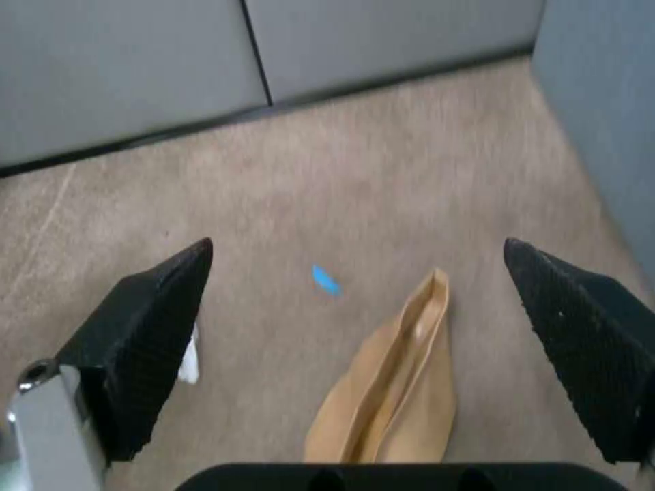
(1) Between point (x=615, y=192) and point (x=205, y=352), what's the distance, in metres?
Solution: ~0.463 metres
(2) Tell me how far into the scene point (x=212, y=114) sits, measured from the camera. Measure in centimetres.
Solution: ~55.8 centimetres
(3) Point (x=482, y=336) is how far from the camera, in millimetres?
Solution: ~333 millimetres
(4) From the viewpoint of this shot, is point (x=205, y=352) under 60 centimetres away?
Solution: yes
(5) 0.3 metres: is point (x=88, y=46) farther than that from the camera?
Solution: yes
